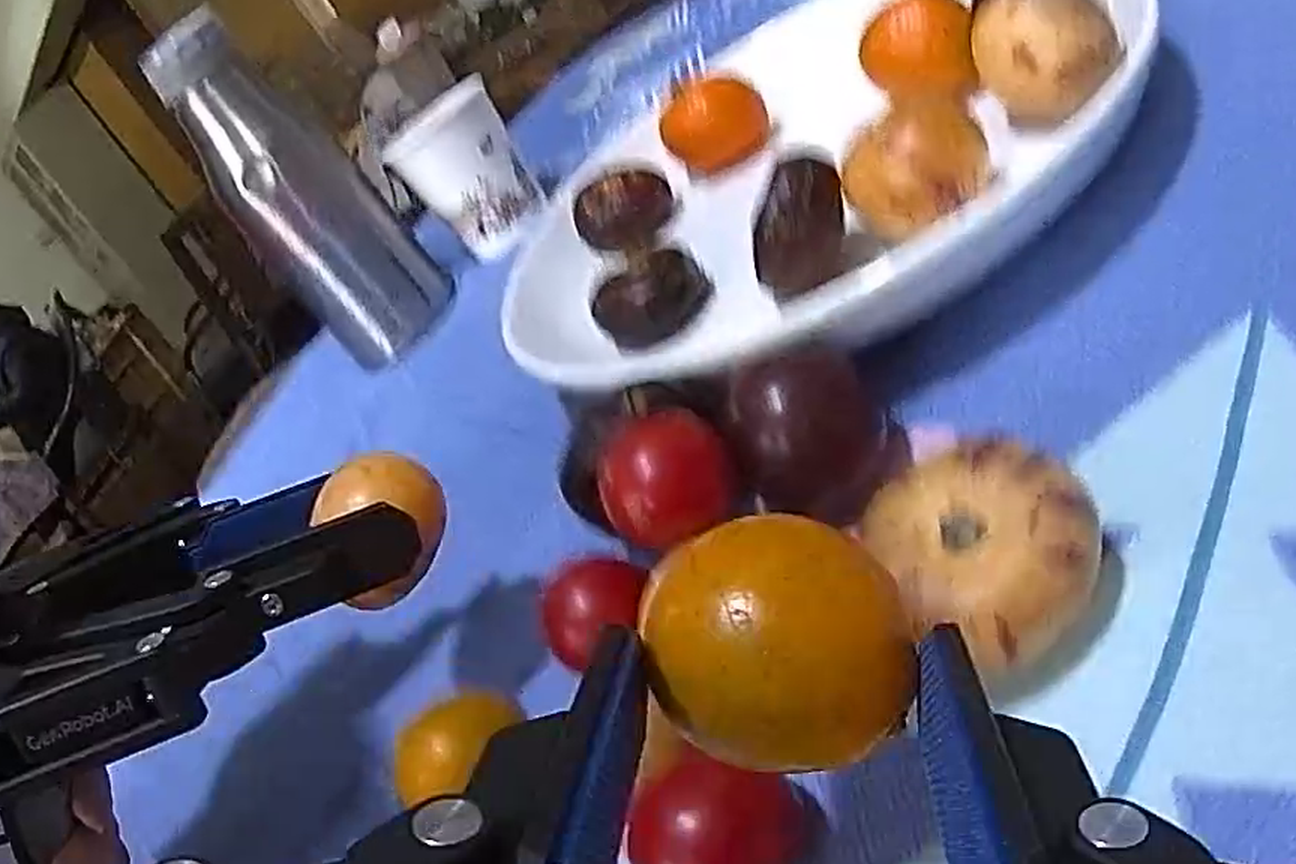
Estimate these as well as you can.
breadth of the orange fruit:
0.03m
